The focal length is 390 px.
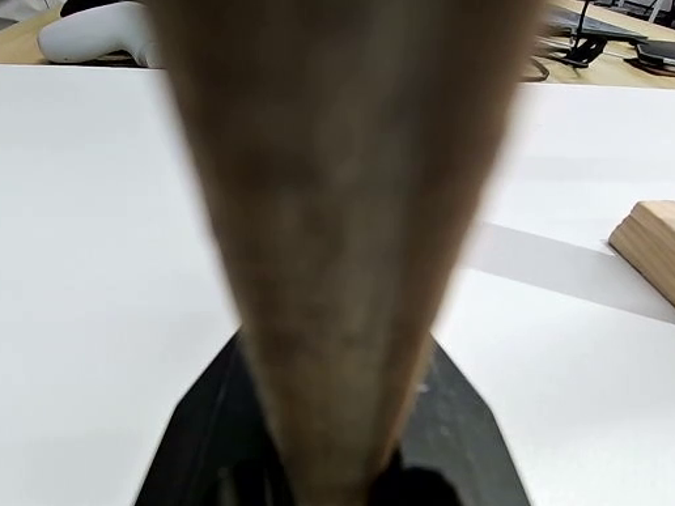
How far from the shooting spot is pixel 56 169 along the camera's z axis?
0.776 feet

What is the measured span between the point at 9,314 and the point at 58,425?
59 mm

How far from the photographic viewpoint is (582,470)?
0.384 ft

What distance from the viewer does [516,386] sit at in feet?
0.458

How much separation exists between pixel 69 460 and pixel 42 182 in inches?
6.88

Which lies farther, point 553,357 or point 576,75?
point 576,75

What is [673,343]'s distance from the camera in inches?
6.37

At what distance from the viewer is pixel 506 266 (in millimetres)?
195

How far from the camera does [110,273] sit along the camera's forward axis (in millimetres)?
170

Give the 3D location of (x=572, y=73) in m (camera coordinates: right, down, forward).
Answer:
(0.308, -0.233, 0.540)

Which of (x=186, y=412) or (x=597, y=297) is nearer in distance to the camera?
(x=186, y=412)

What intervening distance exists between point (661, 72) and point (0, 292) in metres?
0.755

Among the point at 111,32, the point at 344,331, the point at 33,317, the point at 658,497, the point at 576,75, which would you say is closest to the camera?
the point at 344,331

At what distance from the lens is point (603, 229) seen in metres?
0.227

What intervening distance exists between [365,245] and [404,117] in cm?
1.2

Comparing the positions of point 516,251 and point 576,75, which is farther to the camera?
point 576,75

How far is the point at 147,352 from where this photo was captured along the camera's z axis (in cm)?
14.0

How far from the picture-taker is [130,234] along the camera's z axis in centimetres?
19.3

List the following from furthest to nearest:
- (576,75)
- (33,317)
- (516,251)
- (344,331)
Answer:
(576,75), (516,251), (33,317), (344,331)

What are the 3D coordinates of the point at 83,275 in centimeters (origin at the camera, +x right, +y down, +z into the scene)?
(-10.8, 1.0, 16.8)

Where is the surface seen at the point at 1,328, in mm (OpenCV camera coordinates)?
(-123, 28, 143)

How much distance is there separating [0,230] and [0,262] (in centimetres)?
2.6

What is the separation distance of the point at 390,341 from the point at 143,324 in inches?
5.27
